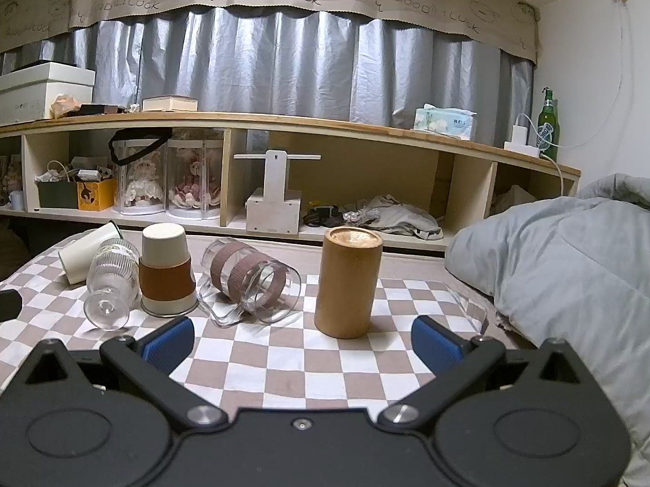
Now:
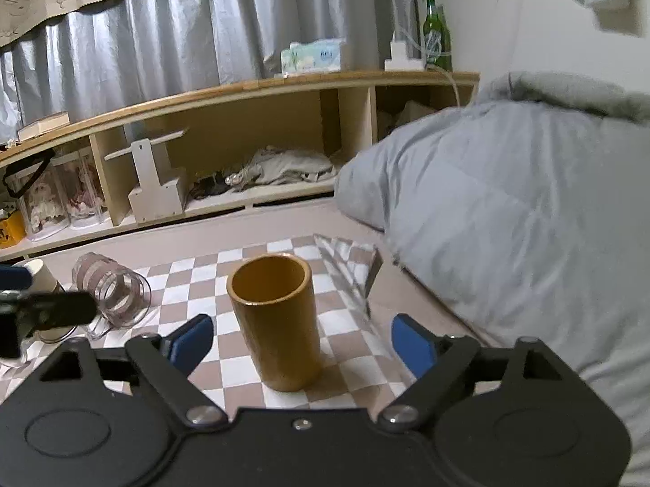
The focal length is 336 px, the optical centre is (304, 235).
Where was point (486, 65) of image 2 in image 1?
[589, 165]
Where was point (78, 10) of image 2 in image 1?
[226, 7]
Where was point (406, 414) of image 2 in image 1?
on the gripper
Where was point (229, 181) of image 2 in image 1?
[347, 217]
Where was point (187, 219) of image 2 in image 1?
[300, 242]
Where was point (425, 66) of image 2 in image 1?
[539, 154]
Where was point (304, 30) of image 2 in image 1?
[433, 95]
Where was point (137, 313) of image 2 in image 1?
[274, 313]
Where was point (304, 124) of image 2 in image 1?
[418, 183]
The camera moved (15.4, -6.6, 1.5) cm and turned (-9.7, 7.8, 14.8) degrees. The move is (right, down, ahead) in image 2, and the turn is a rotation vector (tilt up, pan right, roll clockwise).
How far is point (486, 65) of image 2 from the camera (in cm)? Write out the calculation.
Same point in image 1: (589, 165)
Lens distortion: too large to triangulate
Depth by eye ≈ 75.3 cm
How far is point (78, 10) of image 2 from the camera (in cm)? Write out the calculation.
Same point in image 1: (226, 7)
Lens distortion: too large to triangulate
Depth by eye ≈ 70.5 cm
